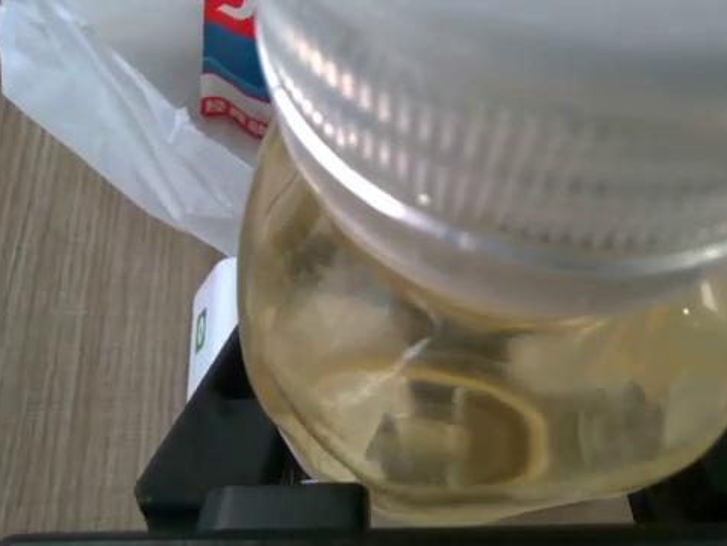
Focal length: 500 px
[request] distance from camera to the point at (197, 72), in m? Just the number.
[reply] 0.276
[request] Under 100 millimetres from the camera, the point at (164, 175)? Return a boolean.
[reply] False
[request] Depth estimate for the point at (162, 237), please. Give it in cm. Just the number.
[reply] 25.6
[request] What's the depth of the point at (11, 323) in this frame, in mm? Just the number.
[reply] 215
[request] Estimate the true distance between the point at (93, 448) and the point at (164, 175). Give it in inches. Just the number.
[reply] 4.5
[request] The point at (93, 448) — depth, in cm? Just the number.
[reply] 20.9
